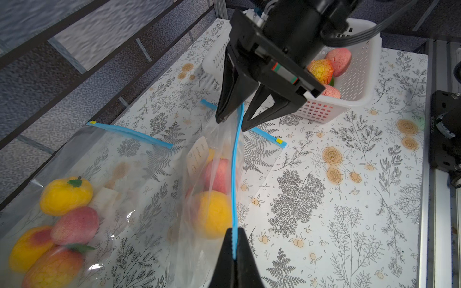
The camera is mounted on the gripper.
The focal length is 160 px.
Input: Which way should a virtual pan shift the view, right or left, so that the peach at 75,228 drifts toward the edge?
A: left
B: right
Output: B
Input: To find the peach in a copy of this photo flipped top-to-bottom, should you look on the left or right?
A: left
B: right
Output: A
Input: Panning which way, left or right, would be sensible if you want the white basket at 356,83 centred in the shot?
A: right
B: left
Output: A
